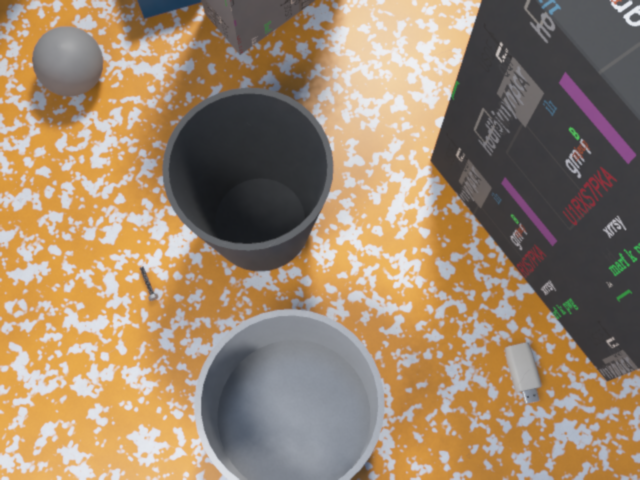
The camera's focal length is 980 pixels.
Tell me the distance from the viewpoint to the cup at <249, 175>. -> Along the camera's viewing axis, the cup at <249, 175> is 55.9 cm out.
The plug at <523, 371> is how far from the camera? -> The distance between the camera and the plug at <523, 371> comes out to 53.2 cm.
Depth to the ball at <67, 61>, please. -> The depth at the ball at <67, 61> is 54.6 cm.
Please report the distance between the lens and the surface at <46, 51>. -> The surface at <46, 51> appears at a camera distance of 54.7 cm.
